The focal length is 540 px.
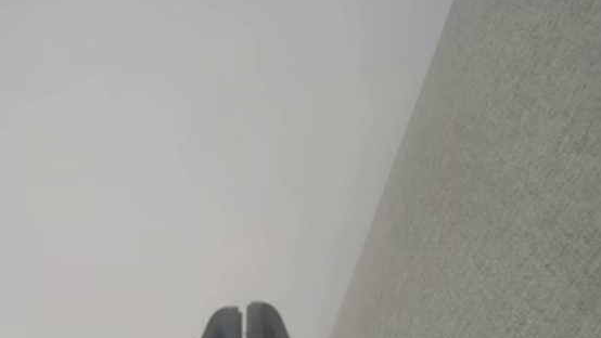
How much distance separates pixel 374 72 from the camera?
57.4 cm

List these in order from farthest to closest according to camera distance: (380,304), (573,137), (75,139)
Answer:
(75,139)
(380,304)
(573,137)

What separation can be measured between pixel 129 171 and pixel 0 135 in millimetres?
132

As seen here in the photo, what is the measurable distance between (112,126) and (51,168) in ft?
0.264

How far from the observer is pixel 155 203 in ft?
1.844

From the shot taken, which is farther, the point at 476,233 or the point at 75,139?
the point at 75,139

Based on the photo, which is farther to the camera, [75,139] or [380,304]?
[75,139]

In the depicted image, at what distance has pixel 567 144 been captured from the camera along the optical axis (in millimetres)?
213

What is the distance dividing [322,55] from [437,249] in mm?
314

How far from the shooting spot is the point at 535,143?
0.764 feet

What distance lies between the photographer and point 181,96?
54.2 centimetres

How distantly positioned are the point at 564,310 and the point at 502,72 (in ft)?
0.389

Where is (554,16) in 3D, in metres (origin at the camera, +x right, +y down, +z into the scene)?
(0.103, -0.061, 0.240)

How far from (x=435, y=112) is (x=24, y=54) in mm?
378

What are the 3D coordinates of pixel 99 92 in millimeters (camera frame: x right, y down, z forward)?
(-198, -76, 520)

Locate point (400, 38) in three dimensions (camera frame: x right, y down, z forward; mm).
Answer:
(97, -128, 564)

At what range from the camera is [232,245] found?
0.592 m

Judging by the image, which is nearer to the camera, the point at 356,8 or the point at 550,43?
the point at 550,43

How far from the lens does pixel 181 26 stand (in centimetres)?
52.3

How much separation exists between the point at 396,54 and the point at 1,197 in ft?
1.432

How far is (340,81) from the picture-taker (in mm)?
575

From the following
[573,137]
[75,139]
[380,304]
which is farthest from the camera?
[75,139]

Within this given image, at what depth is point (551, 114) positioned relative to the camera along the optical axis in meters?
0.228
